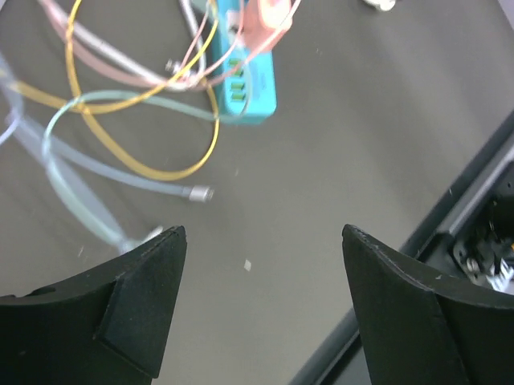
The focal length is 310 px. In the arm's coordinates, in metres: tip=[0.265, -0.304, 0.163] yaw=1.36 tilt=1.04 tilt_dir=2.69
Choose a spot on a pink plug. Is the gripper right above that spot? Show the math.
Pink plug: at (265, 15)
Going straight down, the gripper lands at: (205, 233)
Error right in the image ≈ 0.028 m
Error up in the image ≈ 0.166 m
Image right, in the arm's axes = (cos(yaw), sin(yaw)) = (cos(1.36), sin(1.36)) = (0.209, 0.978)
Image up, in the arm's axes = (-sin(yaw), cos(yaw)) = (-0.978, 0.209)
Move = error right × image right + error up × image up = 0.028 × (0.209, 0.978) + 0.166 × (-0.978, 0.209) = (-0.156, 0.062) m
New position = tip + move = (0.265, -0.304) + (-0.156, 0.062) = (0.109, -0.242) m
Distance to move = √((-0.156)² + 0.062²) = 0.168 m
Lined up (within 0.02 m)? 0.168 ≥ 0.02, so no
